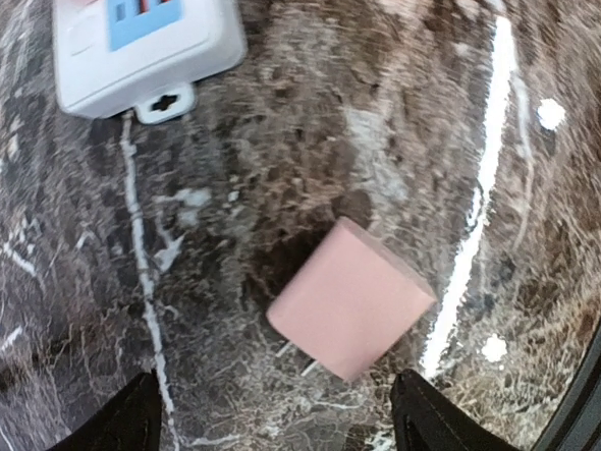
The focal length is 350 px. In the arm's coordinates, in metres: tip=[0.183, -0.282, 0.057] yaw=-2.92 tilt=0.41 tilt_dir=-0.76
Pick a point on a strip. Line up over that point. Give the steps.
Strip: pixel (149, 39)
Going straight down, the gripper lands at: (307, 328)
Gap right in the picture: about -0.049 m
Gap up in the picture: about 0.114 m
Picture right, in the arm's axes = (cos(yaw), sin(yaw)) = (cos(-2.92), sin(-2.92)) = (-0.976, -0.220)
Picture up, in the arm's axes = (-sin(yaw), cos(yaw)) = (0.220, -0.976)
Move = gap right * picture right + gap up * picture up = -0.049 * (-0.976, -0.220) + 0.114 * (0.220, -0.976) = (0.073, -0.100) m
Target = tip + move = (0.183, -0.282) + (0.073, -0.100) = (0.256, -0.382) m
Length of the move = sqrt(0.073^2 + (-0.100)^2) = 0.124 m
Lined up before moving (within 0.02 m)? 0.124 >= 0.02, so no
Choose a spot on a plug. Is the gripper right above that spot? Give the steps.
Plug: pixel (349, 298)
Going straight down, the gripper lands at: (307, 328)
Gap right in the picture: about 0.018 m
Gap up in the picture: about 0.024 m
Picture right, in the arm's axes = (cos(yaw), sin(yaw)) = (cos(-2.92), sin(-2.92)) = (-0.976, -0.220)
Picture up, in the arm's axes = (-sin(yaw), cos(yaw)) = (0.220, -0.976)
Move = gap right * picture right + gap up * picture up = 0.018 * (-0.976, -0.220) + 0.024 * (0.220, -0.976) = (-0.012, -0.027) m
Target = tip + move = (0.183, -0.282) + (-0.012, -0.027) = (0.171, -0.309) m
Length of the move = sqrt((-0.012)^2 + (-0.027)^2) = 0.030 m
Lined up (within 0.02 m)? 0.030 >= 0.02, so no
